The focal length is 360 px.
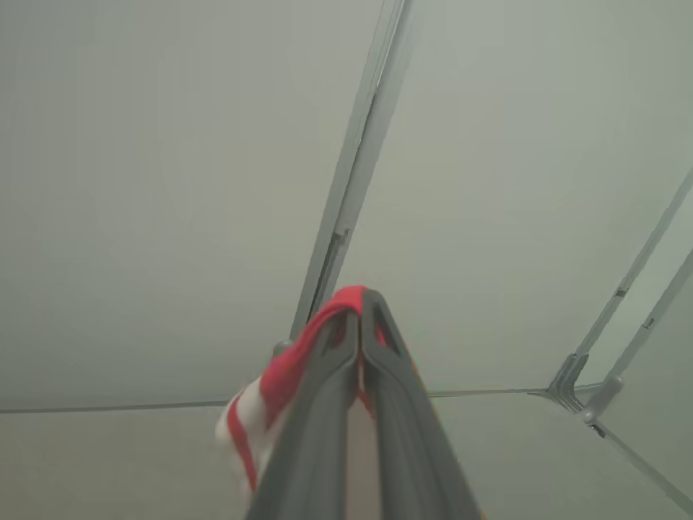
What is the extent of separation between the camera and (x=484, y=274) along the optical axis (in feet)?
2.830

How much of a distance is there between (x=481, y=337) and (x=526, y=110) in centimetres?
59.8

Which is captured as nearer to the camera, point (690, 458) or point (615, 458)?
point (615, 458)

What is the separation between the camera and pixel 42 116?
1.454ft

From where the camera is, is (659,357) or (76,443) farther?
(659,357)

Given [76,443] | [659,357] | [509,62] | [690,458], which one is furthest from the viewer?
[659,357]

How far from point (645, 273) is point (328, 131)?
1098 mm

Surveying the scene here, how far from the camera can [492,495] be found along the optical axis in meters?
0.379

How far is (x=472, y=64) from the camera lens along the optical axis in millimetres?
596

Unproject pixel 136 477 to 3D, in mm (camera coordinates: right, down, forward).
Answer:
(-169, 175, 293)

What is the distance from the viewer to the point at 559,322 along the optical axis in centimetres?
107.7

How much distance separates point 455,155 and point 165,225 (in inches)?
20.56

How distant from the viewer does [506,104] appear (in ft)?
2.147

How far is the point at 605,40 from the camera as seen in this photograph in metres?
0.654

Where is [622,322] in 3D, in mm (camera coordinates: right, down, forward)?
(892, 203, 1097)

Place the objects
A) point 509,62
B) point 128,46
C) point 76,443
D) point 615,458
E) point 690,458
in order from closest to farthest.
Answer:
point 76,443 → point 128,46 → point 615,458 → point 509,62 → point 690,458

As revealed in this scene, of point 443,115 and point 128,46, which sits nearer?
point 128,46

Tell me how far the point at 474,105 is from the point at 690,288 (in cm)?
83.9

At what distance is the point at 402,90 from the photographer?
58.1 centimetres

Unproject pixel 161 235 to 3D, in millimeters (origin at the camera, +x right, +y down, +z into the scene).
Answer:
(-286, -37, 563)

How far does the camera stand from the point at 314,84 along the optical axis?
21.00 inches

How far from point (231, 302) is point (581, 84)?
817 mm

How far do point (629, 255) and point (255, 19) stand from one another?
3.818ft
